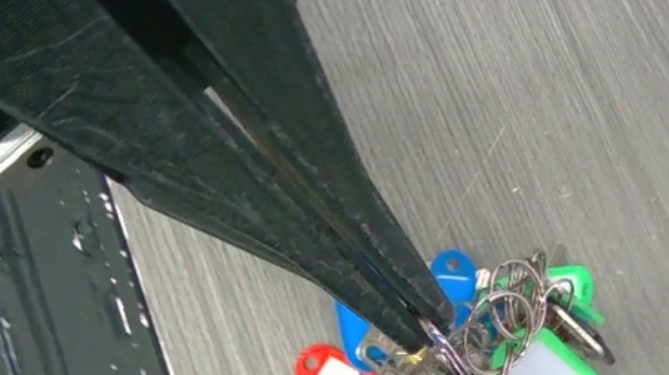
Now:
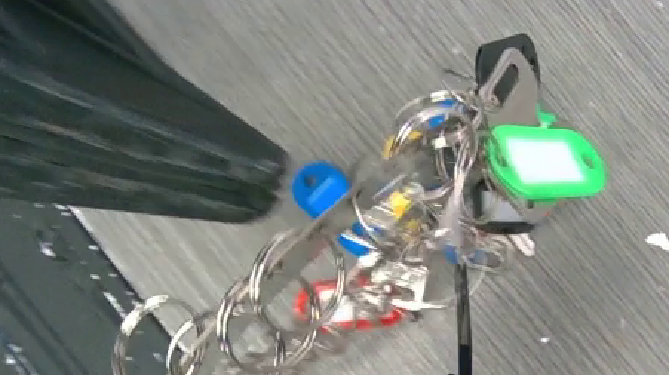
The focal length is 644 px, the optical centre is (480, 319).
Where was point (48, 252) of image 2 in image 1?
[77, 244]
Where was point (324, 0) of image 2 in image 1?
[414, 112]
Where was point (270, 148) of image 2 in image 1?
moved
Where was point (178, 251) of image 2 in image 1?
[203, 281]
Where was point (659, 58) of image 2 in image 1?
out of view
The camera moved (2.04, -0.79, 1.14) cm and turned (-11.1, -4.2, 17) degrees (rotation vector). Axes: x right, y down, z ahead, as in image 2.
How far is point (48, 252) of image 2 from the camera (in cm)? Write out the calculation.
Match in image 1: (77, 244)
Lens distortion: small
With the camera's turn undone = (77, 244) rotated by (11.1, 4.2, -17) degrees = (109, 236)
Disparity in x = 109 - 48 = 61 px
Pixels from centre = 109 - 480 = -371 px
Depth = (focal length * move right - pixels from centre * move ahead) / disparity = (644 * 2.04 - (-371) * 1.14) / 61 = (1313.76 - (-422.94)) / 61 = 1736.7 / 61 = 28.5 cm
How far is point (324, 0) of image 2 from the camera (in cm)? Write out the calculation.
Match in image 1: (414, 112)
Lens distortion: small
With the camera's turn undone = (414, 112) rotated by (11.1, 4.2, -17) degrees = (376, -8)
Disparity in x = 376 - 324 = 52 px
Pixels from centre = 376 - 480 = -104 px
Depth = (focal length * move right - pixels from centre * move ahead) / disparity = (644 * 2.04 - (-104) * 1.14) / 52 = (1313.76 - (-118.56)) / 52 = 1432.32 / 52 = 27.5 cm
